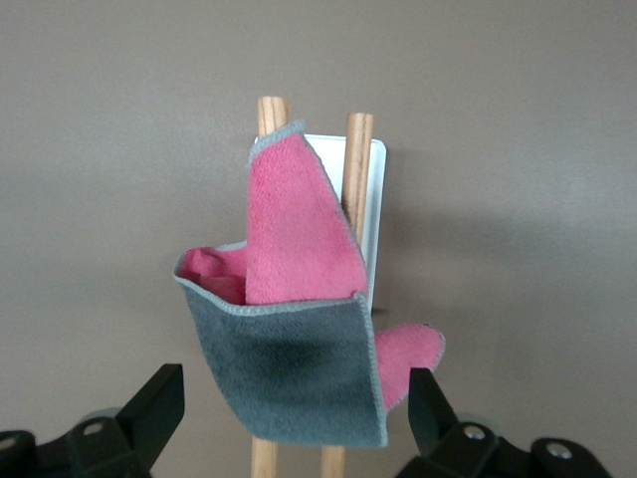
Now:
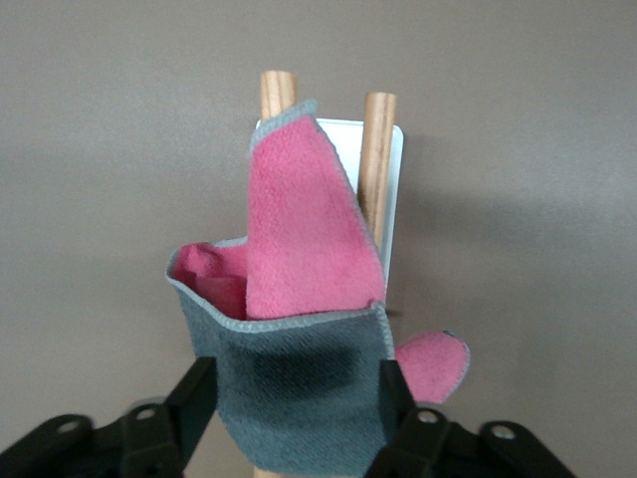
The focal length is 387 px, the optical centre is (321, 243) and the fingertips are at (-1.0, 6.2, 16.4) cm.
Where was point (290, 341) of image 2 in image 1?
[283, 323]
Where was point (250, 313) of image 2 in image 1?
[249, 300]
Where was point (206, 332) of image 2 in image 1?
[210, 320]
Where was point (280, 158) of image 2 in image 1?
[274, 168]
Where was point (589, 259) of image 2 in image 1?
[558, 260]
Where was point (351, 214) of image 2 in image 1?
[335, 216]
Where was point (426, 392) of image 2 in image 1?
[404, 373]
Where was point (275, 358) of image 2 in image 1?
[270, 337]
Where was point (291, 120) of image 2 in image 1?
[283, 137]
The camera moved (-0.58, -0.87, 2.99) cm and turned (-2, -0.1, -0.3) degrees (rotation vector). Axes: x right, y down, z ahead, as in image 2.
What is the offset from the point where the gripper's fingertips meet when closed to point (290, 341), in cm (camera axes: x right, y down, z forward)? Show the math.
Match in image 1: (283, 323)
Lens distortion: small
Corrected for the turn = (283, 323) rotated by (2, 0.1, 0.3) degrees = (284, 309)
Disparity in y = 309 - 341 = -32 px
Pixels from centre = 309 - 243 = 66 px
Depth = (focal length * move down - pixels from centre * move ahead) / disparity = (387 * (-0.87) - 66 * 2.99) / (-32) = (-336.69 - 197.34) / (-32) = -534.03 / (-32) = 16.7 cm
Right of the camera = (x - centre x) * depth / focal length = (290 - 321) * 16.7 / 387 = -1.3 cm
Down from the camera = (y - centre y) * depth / focal length = (341 - 243) * 16.7 / 387 = 4.2 cm
Offset = (right, down, depth) - fingertips = (-1.3, 4.2, 16.7) - (-1.0, 6.2, 16.4) = (-0.3, -2.0, 0.3) cm
Between the fingers? no
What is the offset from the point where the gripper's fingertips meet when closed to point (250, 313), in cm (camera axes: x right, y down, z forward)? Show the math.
Match in image 1: (249, 300)
Lens distortion: small
Corrected for the turn = (249, 300) rotated by (2, 0.1, 0.3) degrees = (250, 286)
Disparity in y = 286 - 313 = -27 px
Pixels from centre = 286 - 243 = 43 px
Depth = (focal length * move down - pixels from centre * move ahead) / disparity = (387 * (-0.87) - 43 * 2.99) / (-27) = (-336.69 - 128.57) / (-27) = -465.26 / (-27) = 17.2 cm
Right of the camera = (x - centre x) * depth / focal length = (250 - 321) * 17.2 / 387 = -3.2 cm
Down from the camera = (y - centre y) * depth / focal length = (313 - 243) * 17.2 / 387 = 3.1 cm
Offset = (right, down, depth) - fingertips = (-3.2, 3.1, 17.2) - (-1.0, 6.2, 16.4) = (-2.2, -3.1, 0.8) cm
Between the fingers? no
